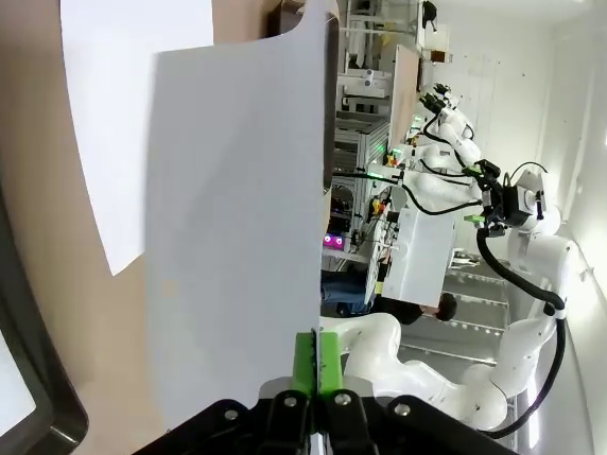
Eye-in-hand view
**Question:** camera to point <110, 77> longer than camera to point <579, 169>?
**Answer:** nope

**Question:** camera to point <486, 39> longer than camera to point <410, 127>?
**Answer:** yep

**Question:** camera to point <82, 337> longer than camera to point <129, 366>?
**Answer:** nope

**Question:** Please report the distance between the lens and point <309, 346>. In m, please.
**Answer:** 0.131 m, roughly.

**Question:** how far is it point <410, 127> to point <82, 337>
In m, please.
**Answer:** 2.688 m or so.

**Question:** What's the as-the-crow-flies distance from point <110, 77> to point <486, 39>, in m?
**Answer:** Looks like 5.466 m.

